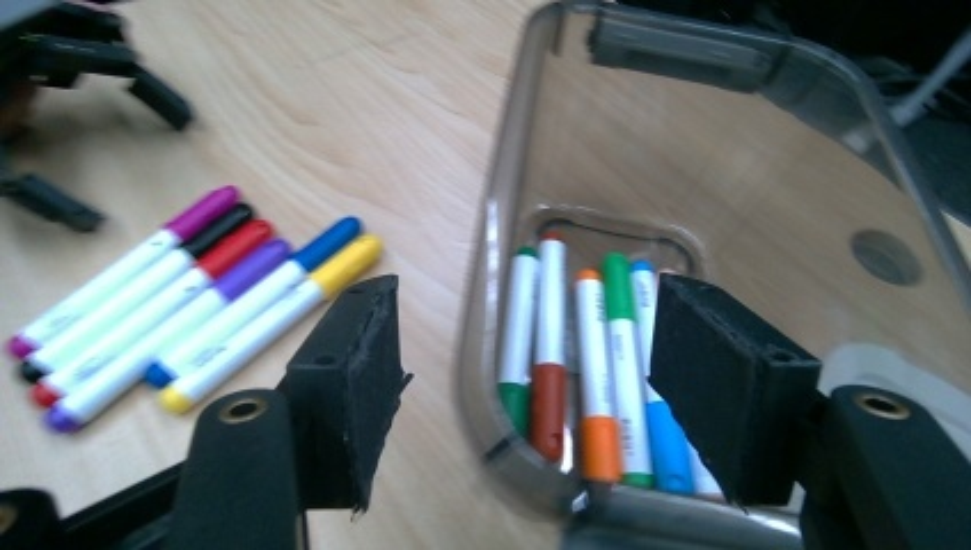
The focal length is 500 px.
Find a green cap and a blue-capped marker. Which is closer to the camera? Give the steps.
Green cap: pixel (619, 292), depth ≈ 28.0 cm
Blue-capped marker: pixel (191, 354), depth ≈ 24.1 cm
Comparison: 24.1 < 28.0
Closer to the camera: blue-capped marker
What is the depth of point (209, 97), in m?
0.365
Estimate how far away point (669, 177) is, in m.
0.318
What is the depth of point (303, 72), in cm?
39.3
